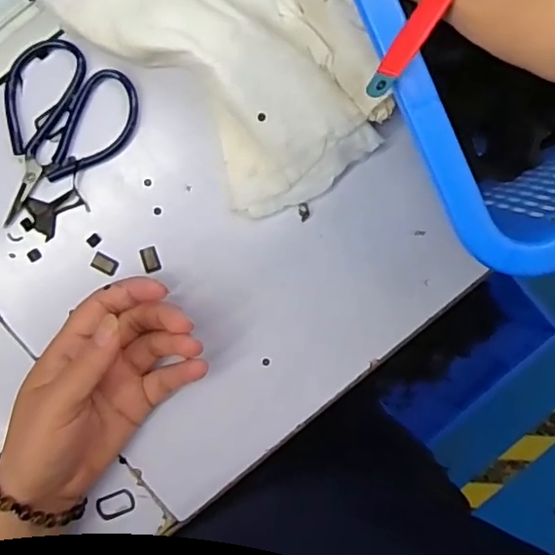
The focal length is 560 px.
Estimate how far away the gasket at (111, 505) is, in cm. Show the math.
Edge pixels: (96, 512), (134, 496)
Actual size ≈ 2.7 cm
Size in the image = √((134 - 96)² + (512 - 496)²) = 41 px
Distance = focal length · actual size / size in the image = 560 · 2.7 / 41 = 36.9 cm
